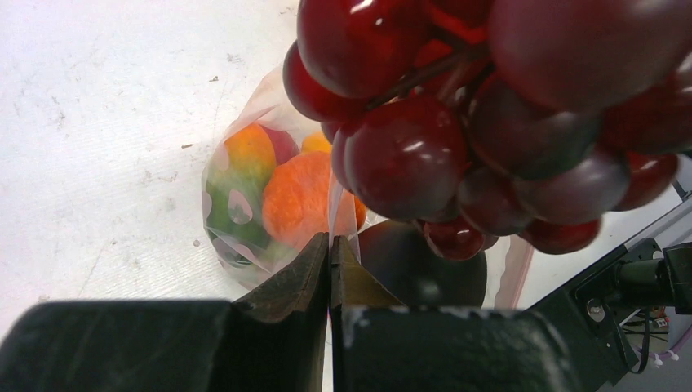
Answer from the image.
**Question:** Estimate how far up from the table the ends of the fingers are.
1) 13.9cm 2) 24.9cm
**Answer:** 2

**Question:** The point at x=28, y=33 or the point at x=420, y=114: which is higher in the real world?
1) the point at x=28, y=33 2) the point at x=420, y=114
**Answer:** 2

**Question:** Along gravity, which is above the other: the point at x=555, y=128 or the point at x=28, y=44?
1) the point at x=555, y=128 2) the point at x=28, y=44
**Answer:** 1

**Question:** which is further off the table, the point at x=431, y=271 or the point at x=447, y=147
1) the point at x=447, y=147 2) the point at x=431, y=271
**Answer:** 1

